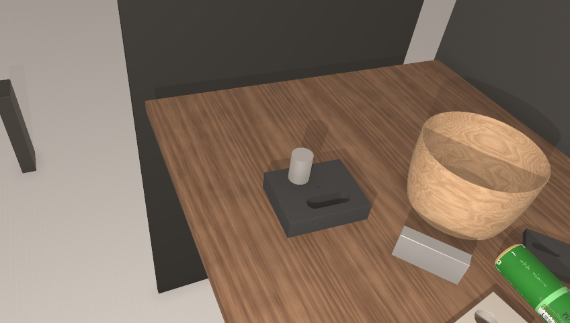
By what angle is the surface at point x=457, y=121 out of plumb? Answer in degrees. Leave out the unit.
1
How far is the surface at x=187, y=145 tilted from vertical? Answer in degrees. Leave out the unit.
90
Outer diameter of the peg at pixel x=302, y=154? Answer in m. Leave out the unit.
0.035
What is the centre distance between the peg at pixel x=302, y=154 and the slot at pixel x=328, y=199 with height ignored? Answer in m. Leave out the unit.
0.066
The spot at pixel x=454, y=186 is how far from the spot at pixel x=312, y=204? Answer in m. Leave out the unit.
0.218
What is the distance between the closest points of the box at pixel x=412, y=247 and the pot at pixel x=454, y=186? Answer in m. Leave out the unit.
0.060
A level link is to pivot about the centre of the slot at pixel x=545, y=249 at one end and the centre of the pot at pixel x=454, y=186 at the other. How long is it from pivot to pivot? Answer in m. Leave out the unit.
0.155
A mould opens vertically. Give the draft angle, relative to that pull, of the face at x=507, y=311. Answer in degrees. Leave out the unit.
90
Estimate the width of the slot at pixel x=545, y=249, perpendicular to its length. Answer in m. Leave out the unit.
0.014
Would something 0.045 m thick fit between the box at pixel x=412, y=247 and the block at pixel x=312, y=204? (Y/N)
Y
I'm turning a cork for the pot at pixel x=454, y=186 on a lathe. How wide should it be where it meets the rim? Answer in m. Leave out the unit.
0.200
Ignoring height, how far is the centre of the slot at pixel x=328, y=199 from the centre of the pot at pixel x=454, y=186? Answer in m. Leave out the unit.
0.247
